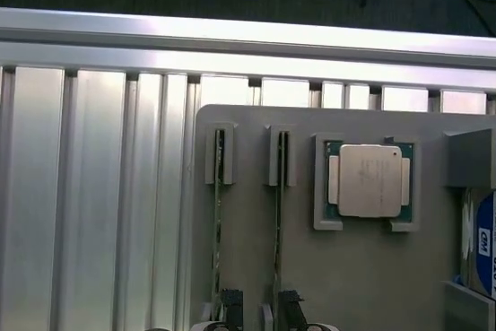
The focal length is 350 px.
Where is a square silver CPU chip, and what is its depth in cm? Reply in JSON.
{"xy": [370, 168], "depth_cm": 20.9}
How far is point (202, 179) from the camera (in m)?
0.223
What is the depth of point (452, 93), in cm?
23.3
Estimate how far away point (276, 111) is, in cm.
22.4
